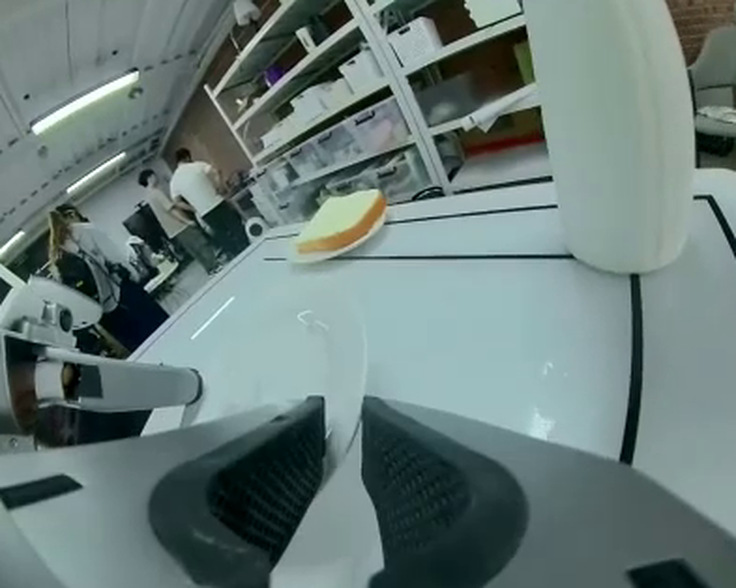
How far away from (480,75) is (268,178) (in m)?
2.226

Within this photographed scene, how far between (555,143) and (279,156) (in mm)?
2909

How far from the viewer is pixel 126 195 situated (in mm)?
4324

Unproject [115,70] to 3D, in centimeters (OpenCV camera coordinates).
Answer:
(-283.6, -247.1, 184.3)

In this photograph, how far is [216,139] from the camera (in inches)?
147.51

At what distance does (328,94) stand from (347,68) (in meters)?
0.294

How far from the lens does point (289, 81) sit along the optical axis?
73.01 inches

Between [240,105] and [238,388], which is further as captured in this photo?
[240,105]

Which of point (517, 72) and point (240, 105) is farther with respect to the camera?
point (240, 105)

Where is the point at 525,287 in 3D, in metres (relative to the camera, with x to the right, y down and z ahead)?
(0.111, -0.003, 0.187)

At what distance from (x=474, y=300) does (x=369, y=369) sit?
0.090 metres

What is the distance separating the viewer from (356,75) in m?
1.569

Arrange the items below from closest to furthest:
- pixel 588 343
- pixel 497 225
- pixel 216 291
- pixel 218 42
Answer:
pixel 588 343
pixel 497 225
pixel 216 291
pixel 218 42

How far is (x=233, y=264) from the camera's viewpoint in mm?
580

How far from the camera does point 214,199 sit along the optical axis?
300.1cm

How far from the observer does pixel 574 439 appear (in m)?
0.109

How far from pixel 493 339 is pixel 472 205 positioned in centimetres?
18.8

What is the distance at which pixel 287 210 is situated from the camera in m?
2.946

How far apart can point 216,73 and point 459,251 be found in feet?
14.321

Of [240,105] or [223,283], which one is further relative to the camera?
[240,105]

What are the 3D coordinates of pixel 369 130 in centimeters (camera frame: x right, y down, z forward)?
(2.9, -115.1, 178.5)

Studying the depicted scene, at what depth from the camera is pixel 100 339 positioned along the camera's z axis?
8.674ft

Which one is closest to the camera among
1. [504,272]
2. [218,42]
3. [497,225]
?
[504,272]
